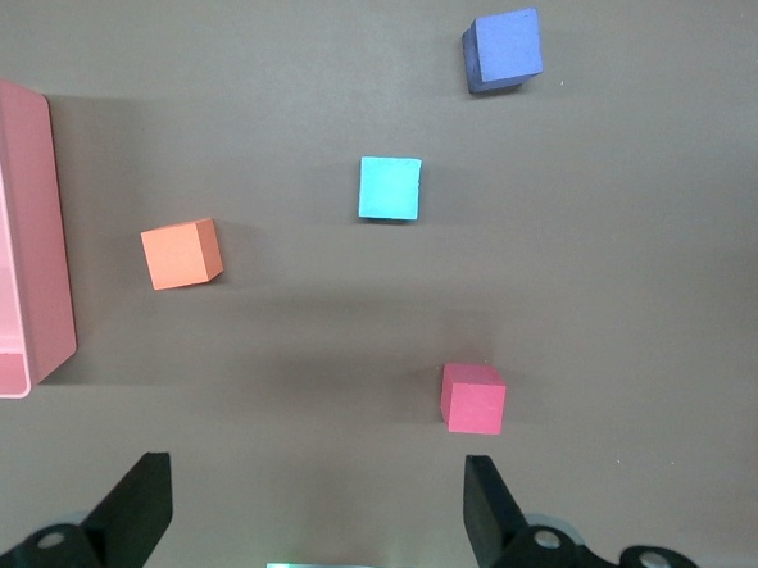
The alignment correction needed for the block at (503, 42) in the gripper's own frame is 15.2 cm to the right and 25.7 cm up.
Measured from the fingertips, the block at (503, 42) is 44.1 cm away.
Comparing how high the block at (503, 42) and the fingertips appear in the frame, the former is higher.
